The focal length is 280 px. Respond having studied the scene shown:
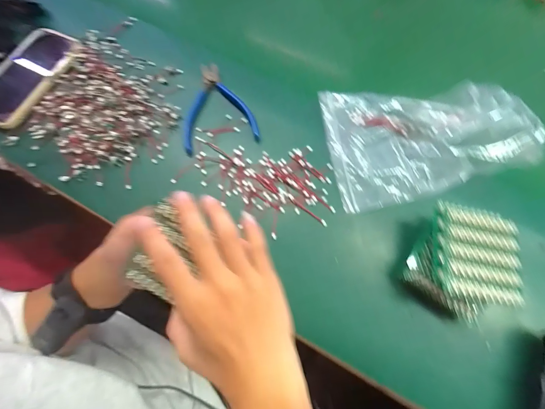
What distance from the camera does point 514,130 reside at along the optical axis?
0.312 m

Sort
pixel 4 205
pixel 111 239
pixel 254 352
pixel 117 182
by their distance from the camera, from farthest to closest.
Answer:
pixel 4 205
pixel 117 182
pixel 111 239
pixel 254 352

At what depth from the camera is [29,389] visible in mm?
261

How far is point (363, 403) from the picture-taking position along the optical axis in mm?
656

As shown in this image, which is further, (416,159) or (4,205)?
(4,205)

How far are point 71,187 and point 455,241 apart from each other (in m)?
0.474

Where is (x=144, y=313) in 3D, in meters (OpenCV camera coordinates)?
(-0.202, 0.173, 0.444)

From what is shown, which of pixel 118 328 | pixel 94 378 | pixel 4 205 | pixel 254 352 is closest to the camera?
pixel 254 352

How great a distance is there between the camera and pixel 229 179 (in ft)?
1.222

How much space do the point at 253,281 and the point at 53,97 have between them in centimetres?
41.9

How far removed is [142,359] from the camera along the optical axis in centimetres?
40.8

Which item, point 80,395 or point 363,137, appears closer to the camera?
point 80,395

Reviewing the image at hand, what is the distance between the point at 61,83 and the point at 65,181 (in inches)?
6.34

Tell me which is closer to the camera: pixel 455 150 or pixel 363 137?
pixel 455 150

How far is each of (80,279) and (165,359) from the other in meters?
0.183

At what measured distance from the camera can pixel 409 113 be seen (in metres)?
0.364

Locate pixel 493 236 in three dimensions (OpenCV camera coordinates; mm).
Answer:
(231, 33, 293)

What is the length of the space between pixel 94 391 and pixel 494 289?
1.396ft

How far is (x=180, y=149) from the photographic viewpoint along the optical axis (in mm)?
388

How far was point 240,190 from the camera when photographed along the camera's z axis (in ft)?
1.199

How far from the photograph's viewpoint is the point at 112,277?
30.5 cm

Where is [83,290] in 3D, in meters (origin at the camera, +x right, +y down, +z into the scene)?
(-0.213, 0.097, 0.317)

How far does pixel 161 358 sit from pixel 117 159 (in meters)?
0.294
